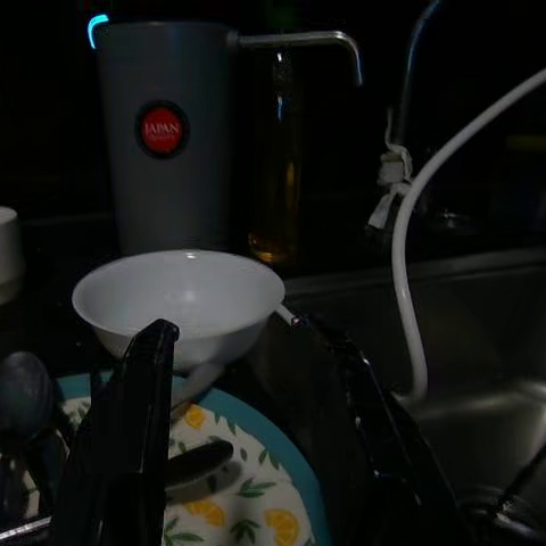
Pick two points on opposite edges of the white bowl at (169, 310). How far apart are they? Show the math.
Real span ≈ 14.0 cm
Opposite edges: (75, 310), (274, 310)
Span in the image = 274 - 75 = 199 px
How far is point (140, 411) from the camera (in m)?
0.076
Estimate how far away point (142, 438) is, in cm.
7.1
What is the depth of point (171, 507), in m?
0.214
